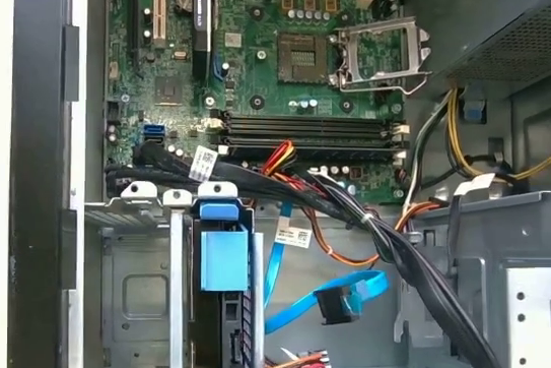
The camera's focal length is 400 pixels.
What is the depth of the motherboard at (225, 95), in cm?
32.8
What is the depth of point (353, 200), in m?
0.267
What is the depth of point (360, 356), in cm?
34.3
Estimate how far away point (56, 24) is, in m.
0.158
